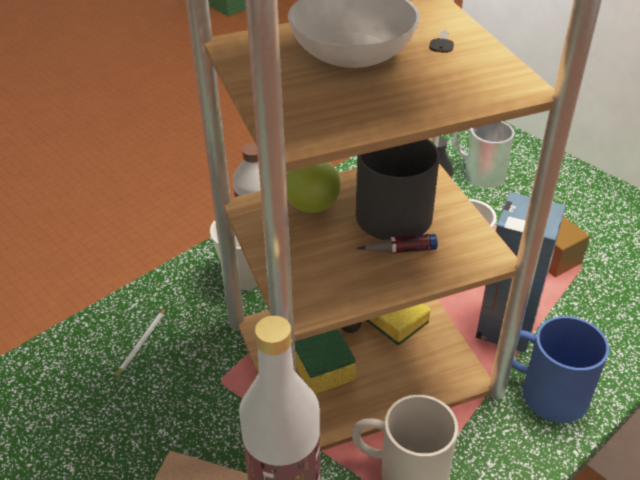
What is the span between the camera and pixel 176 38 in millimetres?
3222

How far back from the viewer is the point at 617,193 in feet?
4.148

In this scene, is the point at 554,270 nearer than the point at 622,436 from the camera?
Yes

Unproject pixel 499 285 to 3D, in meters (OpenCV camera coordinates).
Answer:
(0.224, 0.057, 0.960)

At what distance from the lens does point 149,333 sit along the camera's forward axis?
1.045 m

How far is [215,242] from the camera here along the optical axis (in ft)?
3.454

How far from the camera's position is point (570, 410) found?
92.0 cm

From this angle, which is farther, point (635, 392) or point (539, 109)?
point (635, 392)

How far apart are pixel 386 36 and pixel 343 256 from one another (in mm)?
237

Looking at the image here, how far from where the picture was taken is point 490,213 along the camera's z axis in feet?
3.664

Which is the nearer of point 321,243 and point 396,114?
point 396,114

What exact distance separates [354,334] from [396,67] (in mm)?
421

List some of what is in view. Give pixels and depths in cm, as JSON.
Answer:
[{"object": "key", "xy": [442, 43], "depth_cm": 75.6}, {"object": "pencil", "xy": [139, 344], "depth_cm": 102.8}]

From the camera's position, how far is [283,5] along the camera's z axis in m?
3.442

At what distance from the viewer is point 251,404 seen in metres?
0.706

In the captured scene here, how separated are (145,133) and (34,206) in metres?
0.487

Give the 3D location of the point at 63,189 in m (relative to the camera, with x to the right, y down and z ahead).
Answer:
(-0.822, -0.162, 2.471)

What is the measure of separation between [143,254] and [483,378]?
57.52 inches
